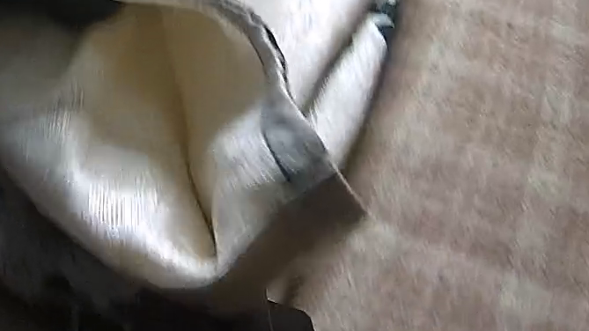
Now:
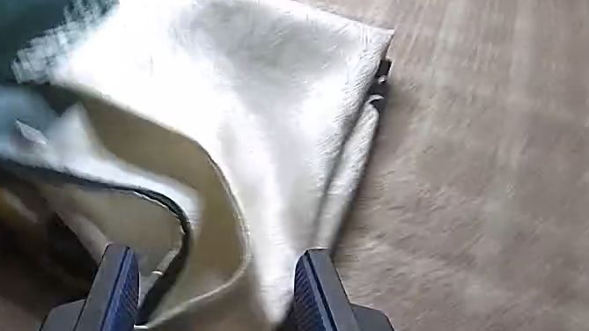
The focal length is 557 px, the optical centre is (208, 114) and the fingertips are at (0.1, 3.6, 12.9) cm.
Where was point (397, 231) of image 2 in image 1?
[410, 207]
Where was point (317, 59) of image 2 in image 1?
out of view
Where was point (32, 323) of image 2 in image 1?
out of view
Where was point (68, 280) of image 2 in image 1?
out of view
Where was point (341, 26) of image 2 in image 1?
out of view
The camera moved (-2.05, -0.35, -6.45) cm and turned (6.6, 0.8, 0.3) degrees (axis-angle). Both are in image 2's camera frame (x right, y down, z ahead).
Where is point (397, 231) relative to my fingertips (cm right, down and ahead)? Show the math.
Same point in image 1: (410, 207)
Lens distortion: too large to triangulate
Depth by eye ≈ 21.3 cm
Right of the camera ≈ 7.7 cm
Down from the camera ≈ 4.7 cm
From the fingertips = (right, down, depth) − fingertips = (7.7, 4.7, 21.3) − (0.1, 3.6, 12.9) = (7.6, 1.1, 8.4) cm
Is that point where the fingertips would close? no
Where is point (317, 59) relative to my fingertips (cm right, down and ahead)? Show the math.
Same point in image 1: out of view, so can't triangulate
Depth by eye ≈ 27.7 cm
Right of the camera = (x − centre x) × depth ÷ focal length = (317 − 208) × 27.7 ÷ 557 = 5.4 cm
Down from the camera = (y − centre y) × depth ÷ focal length = (59 − 114) × 27.7 ÷ 557 = -2.7 cm
From the fingertips = (right, down, depth) − fingertips = (5.4, -2.7, 27.7) − (0.1, 3.6, 12.9) = (5.3, -6.3, 14.8) cm
Is that point where the fingertips would close? no
